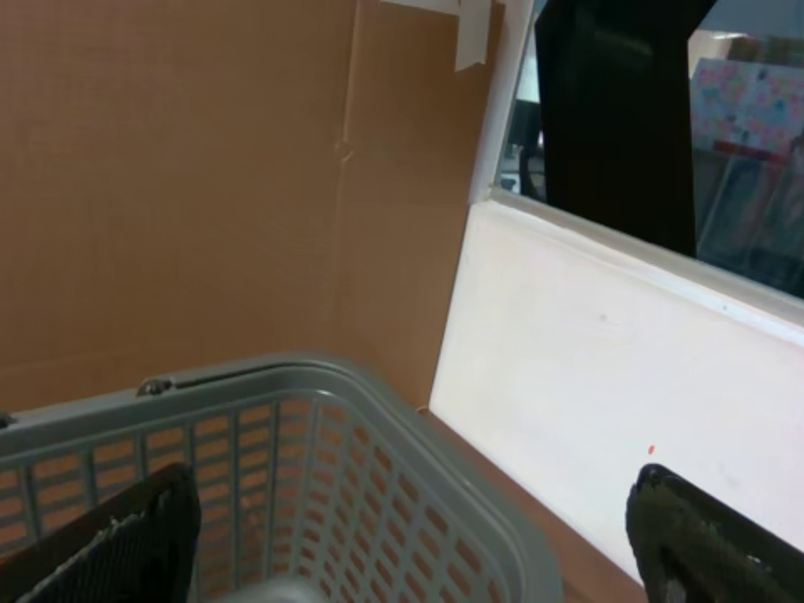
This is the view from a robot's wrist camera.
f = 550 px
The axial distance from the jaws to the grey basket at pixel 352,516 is 270 mm.
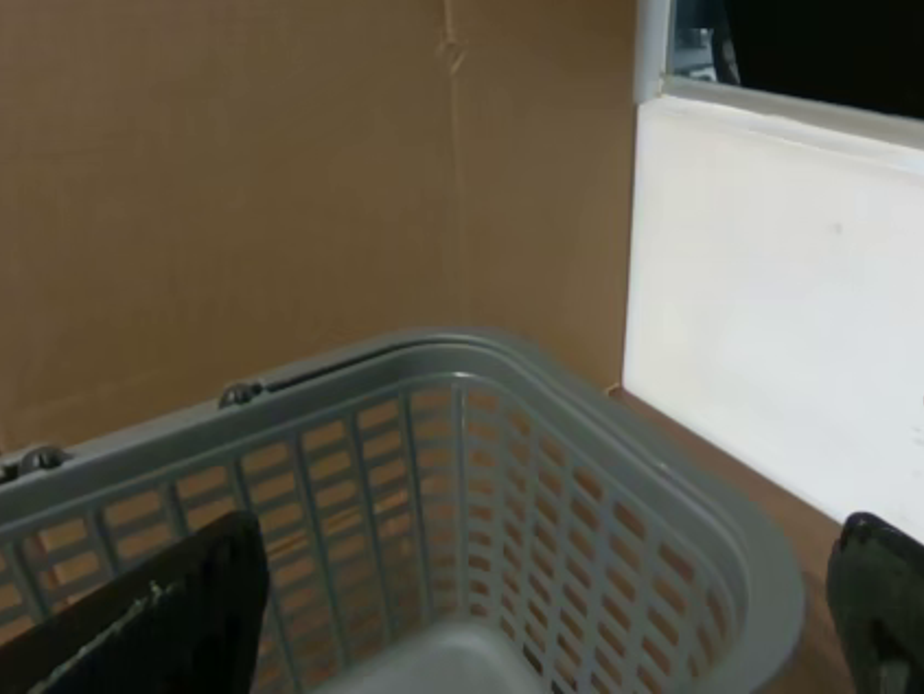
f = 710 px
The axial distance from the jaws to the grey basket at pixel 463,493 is 314 mm.
